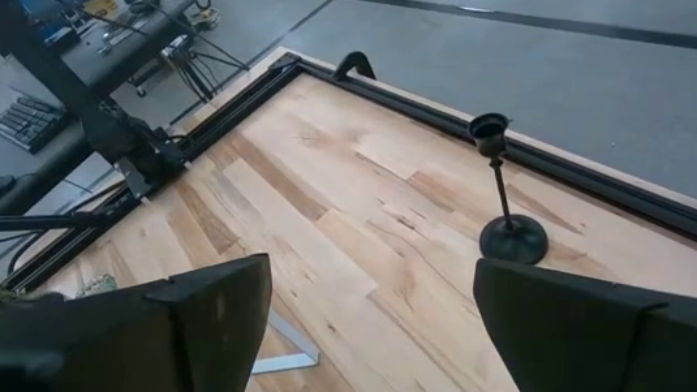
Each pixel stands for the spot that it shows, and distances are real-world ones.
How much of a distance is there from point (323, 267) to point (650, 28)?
6.667 ft

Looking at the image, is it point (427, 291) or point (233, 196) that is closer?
point (427, 291)

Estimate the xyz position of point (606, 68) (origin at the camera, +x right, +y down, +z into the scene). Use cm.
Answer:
(107.5, -53.2, 179.2)

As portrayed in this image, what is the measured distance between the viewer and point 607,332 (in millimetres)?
66

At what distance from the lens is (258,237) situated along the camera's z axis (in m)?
0.620

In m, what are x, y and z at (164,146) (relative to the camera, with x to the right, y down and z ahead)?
(-0.373, -0.100, 0.844)

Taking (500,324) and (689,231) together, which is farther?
(689,231)

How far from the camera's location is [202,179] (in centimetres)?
78.4

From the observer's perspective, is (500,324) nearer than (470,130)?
Yes

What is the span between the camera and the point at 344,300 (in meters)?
0.492

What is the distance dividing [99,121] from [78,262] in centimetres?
26.9

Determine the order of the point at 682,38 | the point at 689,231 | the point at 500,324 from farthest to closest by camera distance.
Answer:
the point at 682,38 → the point at 689,231 → the point at 500,324

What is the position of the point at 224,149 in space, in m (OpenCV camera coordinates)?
(-0.244, -0.092, 0.825)

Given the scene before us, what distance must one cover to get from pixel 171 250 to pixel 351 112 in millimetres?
380

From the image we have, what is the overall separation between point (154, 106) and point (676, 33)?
3.189 meters

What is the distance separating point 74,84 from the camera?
0.681m

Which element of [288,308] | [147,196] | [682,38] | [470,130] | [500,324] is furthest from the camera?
[682,38]

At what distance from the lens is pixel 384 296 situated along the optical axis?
0.475m

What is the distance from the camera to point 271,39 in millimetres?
3407

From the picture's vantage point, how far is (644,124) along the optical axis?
5.077 feet

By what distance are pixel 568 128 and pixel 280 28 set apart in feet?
8.412

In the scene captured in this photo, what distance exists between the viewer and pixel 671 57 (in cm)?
169.8

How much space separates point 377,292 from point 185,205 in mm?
434
